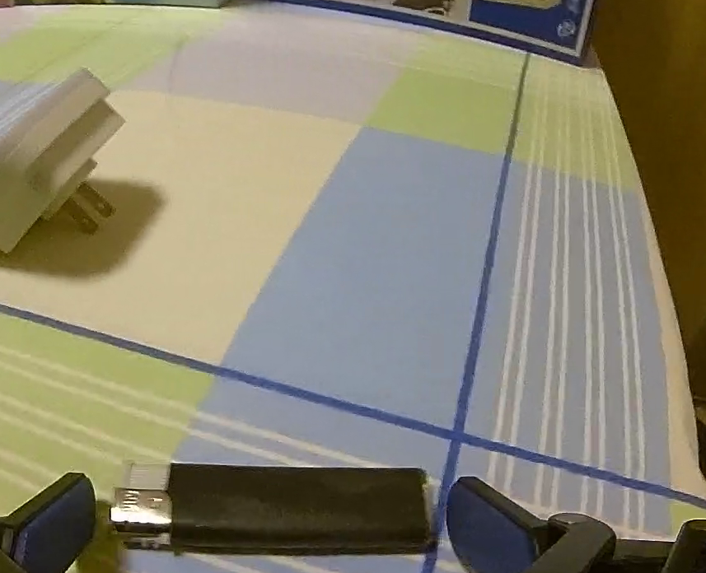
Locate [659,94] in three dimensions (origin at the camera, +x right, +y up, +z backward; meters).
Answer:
(0.295, 0.185, -0.517)

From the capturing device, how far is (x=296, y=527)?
0.14 m

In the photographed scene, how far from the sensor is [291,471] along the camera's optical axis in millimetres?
140

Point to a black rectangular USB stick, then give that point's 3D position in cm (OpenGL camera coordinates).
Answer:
[302,506], at (-1.1, -5.1, -13.6)

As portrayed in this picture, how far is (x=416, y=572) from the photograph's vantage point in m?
0.14

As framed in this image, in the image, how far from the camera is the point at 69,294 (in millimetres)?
202

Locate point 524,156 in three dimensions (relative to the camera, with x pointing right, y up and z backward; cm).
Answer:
(8.9, 6.7, -30.6)

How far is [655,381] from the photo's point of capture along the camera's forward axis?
201mm

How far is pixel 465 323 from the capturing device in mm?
212

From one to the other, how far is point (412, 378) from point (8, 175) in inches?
5.80

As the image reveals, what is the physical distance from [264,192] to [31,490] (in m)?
0.16

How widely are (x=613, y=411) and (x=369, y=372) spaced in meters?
0.08

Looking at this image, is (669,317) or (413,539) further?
(669,317)

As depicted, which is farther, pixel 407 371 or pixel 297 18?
pixel 297 18

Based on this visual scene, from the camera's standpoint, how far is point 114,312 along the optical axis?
7.82 inches

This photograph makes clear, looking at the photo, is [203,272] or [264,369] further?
[203,272]

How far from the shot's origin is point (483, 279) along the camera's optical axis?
230 mm

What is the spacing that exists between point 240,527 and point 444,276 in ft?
0.41

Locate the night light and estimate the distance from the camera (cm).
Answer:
(35, 171), 18.1 cm
